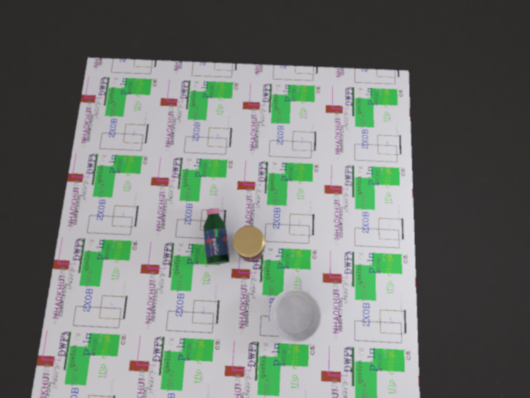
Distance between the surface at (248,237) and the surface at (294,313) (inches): 8.5
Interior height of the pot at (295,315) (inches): 1.6
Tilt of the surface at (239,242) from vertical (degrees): 89
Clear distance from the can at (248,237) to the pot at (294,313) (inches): 3.6
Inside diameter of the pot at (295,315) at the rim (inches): 4.2
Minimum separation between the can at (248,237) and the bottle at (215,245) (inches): 0.7
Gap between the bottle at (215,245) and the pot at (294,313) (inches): 5.2
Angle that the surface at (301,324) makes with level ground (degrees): 0
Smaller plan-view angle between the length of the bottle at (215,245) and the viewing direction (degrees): 6
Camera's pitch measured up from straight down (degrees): 14
